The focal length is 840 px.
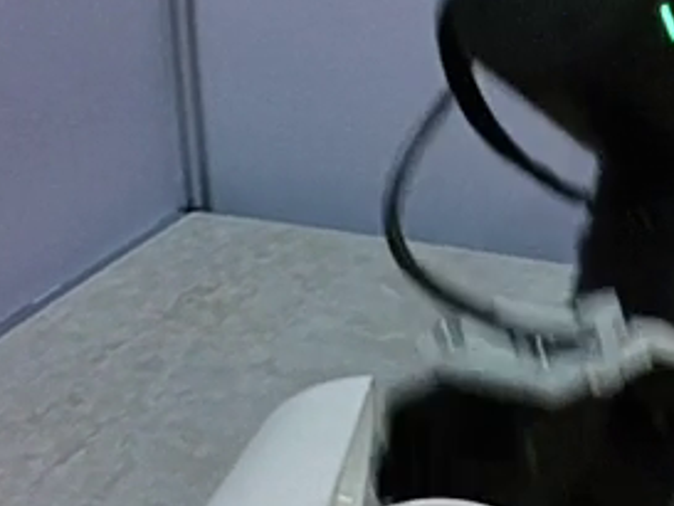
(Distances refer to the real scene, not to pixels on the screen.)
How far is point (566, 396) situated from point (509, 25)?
0.089 meters

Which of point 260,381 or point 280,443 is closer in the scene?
point 280,443

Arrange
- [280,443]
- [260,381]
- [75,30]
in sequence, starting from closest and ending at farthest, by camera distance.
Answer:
[280,443]
[260,381]
[75,30]

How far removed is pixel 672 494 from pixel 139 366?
0.547 meters

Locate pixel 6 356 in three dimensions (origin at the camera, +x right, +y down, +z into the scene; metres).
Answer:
(-0.297, 0.089, 0.710)

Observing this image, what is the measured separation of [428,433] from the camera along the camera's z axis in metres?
0.164

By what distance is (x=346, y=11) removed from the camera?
905 mm

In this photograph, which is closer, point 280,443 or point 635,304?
point 280,443

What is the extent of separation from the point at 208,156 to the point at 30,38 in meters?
0.327

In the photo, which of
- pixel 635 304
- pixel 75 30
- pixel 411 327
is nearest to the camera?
pixel 635 304

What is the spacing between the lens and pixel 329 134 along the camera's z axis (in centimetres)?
97.1

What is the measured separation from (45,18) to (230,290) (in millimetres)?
332

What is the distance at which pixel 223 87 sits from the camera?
3.323 ft

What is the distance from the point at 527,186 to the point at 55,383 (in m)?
0.521

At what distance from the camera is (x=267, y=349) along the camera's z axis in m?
0.706

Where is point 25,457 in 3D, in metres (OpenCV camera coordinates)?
(-0.230, 0.146, 0.576)

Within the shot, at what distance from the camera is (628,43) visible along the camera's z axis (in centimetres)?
17.3

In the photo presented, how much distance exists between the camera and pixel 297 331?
0.732 meters

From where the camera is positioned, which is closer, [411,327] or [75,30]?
[411,327]

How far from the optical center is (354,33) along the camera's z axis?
35.87 inches

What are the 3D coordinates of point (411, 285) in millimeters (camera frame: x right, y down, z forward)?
(71, 31, 805)

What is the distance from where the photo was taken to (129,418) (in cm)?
61.9

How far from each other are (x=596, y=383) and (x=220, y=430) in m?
0.463
